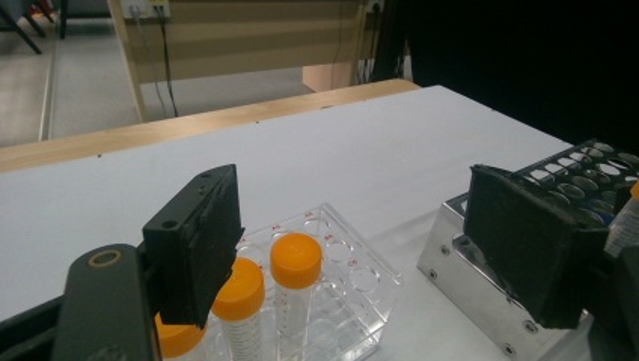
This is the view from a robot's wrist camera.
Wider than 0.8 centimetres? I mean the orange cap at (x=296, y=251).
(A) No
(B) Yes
B
